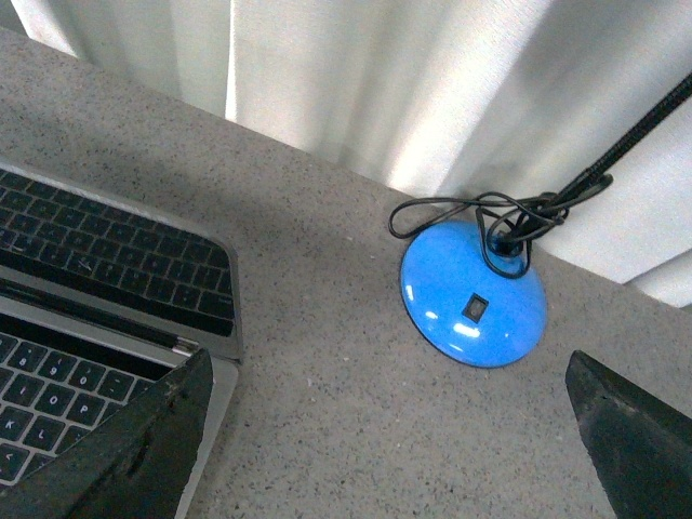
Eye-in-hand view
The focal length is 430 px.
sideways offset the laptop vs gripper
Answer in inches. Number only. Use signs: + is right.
-6.8
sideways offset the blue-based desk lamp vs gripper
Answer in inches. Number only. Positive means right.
3.7
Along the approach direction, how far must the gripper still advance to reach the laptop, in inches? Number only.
6.0
